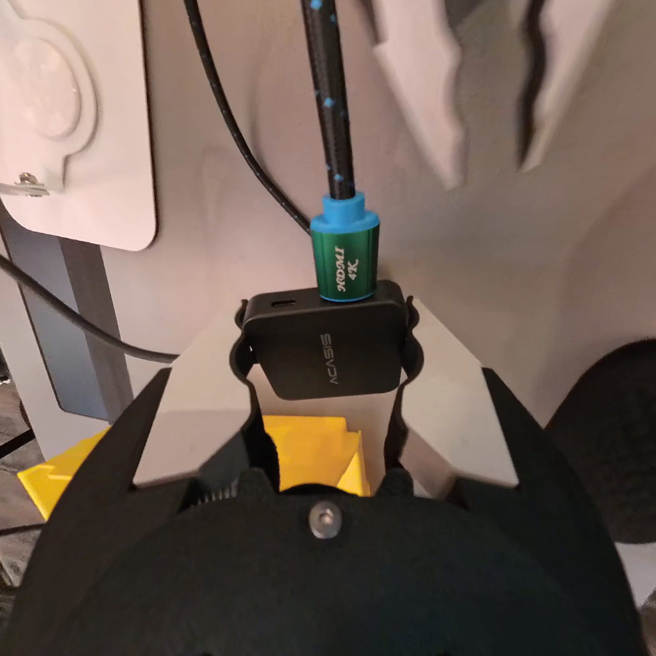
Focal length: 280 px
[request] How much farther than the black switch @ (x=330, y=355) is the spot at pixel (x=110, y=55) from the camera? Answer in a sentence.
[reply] The spot at pixel (x=110, y=55) is farther from the camera than the black switch @ (x=330, y=355) by 9.3 centimetres.
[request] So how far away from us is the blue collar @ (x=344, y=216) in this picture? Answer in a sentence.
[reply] Seen from the camera, the blue collar @ (x=344, y=216) lies at a depth of 7.7 centimetres.
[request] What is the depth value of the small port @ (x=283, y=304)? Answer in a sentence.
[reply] Looking through the camera, the small port @ (x=283, y=304) is about 10.1 centimetres away.
